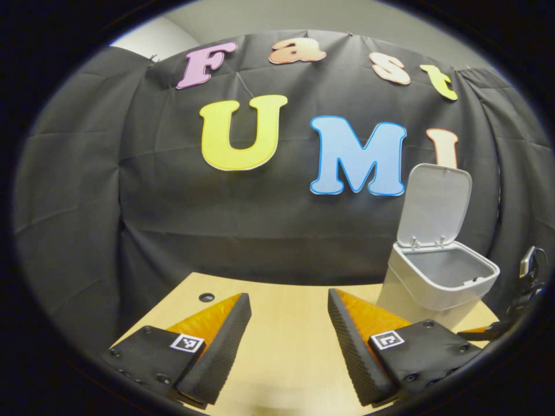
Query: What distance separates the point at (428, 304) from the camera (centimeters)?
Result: 17.8cm
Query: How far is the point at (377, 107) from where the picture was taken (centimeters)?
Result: 55.8cm
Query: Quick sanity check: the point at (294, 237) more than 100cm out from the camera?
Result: nope
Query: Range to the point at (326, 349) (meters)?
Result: 0.327m
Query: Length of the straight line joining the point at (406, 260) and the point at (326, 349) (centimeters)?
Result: 32.9cm
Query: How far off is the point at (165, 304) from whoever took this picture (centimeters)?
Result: 47.9cm
